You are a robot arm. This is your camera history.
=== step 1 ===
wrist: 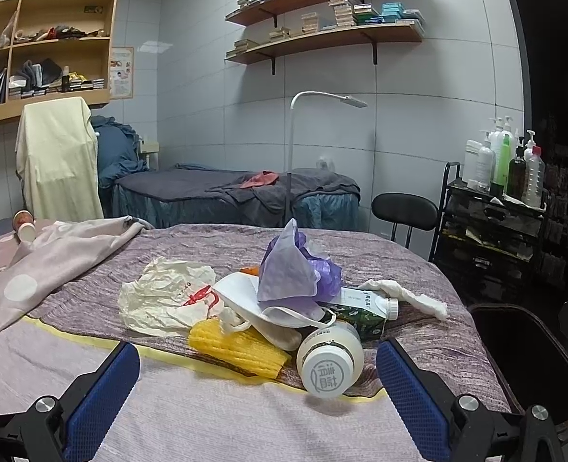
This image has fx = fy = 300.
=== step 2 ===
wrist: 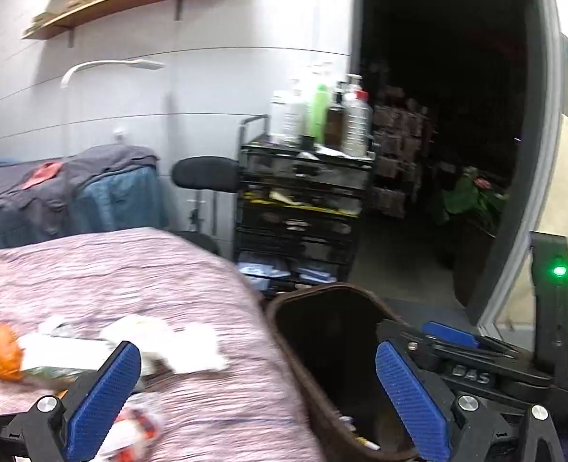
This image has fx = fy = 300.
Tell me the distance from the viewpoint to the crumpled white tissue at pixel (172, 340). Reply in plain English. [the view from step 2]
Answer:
Maybe 9.7 inches.
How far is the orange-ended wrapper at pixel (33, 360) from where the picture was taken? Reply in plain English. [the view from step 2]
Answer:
The orange-ended wrapper at pixel (33, 360) sits about 7.0 inches away.
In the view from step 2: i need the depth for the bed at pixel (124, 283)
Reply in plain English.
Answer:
Looks like 13.1 inches.
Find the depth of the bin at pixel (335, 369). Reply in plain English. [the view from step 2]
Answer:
About 21.7 inches.
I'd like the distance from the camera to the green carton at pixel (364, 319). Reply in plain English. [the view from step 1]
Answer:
Depth: 13.0 inches.
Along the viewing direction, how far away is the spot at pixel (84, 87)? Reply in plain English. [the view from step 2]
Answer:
Looks like 45.5 inches.
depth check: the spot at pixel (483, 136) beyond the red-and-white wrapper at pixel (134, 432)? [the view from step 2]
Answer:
yes
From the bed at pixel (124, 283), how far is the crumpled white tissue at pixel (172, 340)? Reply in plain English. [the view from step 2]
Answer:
Close to 5.4 inches.
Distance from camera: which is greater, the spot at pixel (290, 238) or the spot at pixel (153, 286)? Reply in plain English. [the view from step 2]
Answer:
The spot at pixel (290, 238), it's more distant.
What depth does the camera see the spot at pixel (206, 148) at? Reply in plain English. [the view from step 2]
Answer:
The spot at pixel (206, 148) sits about 48.7 inches away.
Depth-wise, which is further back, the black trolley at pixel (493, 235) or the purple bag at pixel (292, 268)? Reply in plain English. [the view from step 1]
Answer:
The black trolley, it's more distant.
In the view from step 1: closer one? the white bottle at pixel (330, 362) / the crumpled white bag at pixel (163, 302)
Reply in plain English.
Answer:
Pretty sure it's the white bottle.
